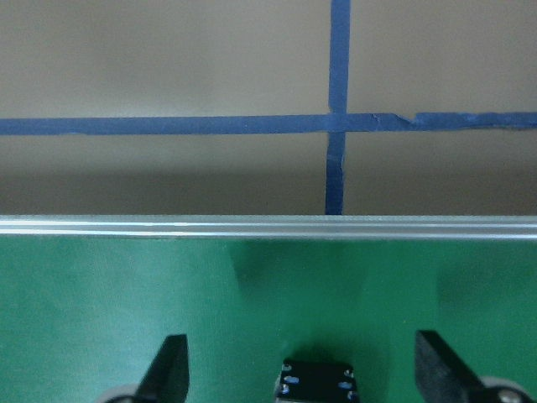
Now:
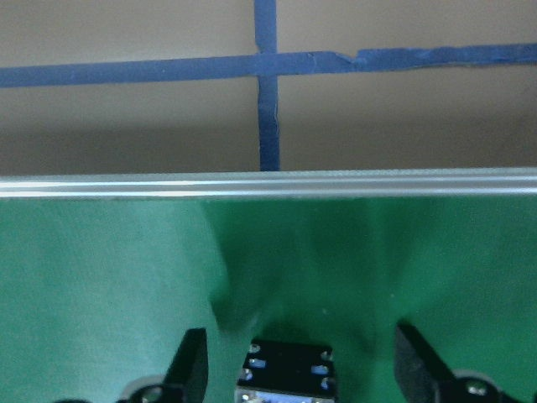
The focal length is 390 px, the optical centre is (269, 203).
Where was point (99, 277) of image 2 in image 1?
[205, 305]
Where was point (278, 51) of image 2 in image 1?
[347, 112]
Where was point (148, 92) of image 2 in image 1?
[230, 143]
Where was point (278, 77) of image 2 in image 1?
[346, 133]
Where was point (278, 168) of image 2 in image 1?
[340, 210]
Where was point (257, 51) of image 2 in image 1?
[329, 111]
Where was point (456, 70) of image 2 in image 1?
[499, 131]
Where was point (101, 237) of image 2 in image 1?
[212, 270]
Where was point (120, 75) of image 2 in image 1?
[206, 127]
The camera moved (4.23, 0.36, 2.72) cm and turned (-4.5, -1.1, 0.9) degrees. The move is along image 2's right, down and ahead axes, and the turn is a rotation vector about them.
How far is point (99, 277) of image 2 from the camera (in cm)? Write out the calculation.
Match in image 1: (205, 305)
Lens distortion: small
Without the rotation = (205, 305) rotated by (4.5, 1.1, -0.9) degrees = (215, 274)
Disparity in x = 215 - 99 = 116 px
Pixels from centre = 215 - 269 = -54 px
Depth = (focal length · move right - pixels from centre · move ahead) / disparity = (390 · 4.23 - (-54) · 2.72) / 116 = (1649.7 - (-146.88)) / 116 = 1796.58 / 116 = 15.5 cm
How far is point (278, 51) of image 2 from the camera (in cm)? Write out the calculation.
Match in image 1: (347, 112)
Lens distortion: small
Without the rotation = (347, 112) rotated by (4.5, 1.1, -0.9) degrees = (355, 77)
Disparity in x = 355 - 278 = 77 px
Pixels from centre = 355 - 269 = 86 px
Depth = (focal length · move right - pixels from centre · move ahead) / disparity = (390 · 4.23 - 86 · 2.72) / 77 = (1649.7 - 233.92) / 77 = 1415.78 / 77 = 18.4 cm
